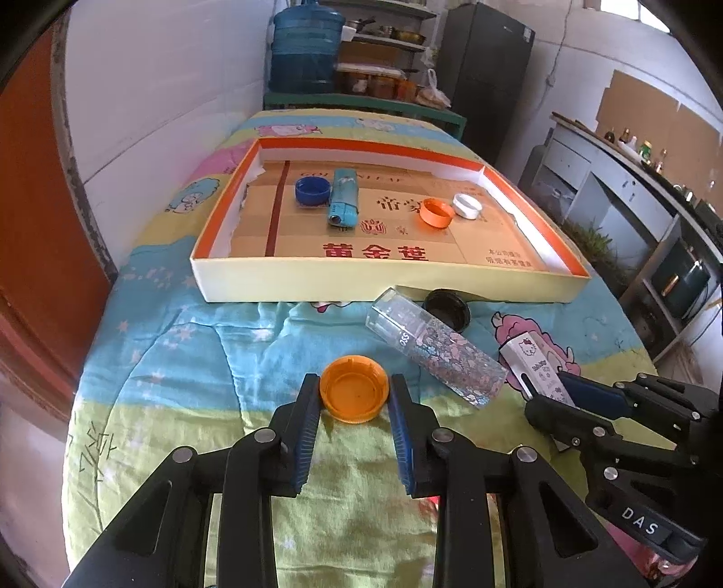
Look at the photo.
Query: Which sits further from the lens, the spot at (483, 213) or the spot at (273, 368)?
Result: The spot at (483, 213)
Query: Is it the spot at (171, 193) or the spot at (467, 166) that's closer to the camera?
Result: The spot at (171, 193)
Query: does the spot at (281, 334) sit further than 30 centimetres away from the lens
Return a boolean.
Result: False
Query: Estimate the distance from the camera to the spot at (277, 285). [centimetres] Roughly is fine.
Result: Approx. 15 centimetres
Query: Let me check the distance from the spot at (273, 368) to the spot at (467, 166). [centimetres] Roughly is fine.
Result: Approx. 35 centimetres
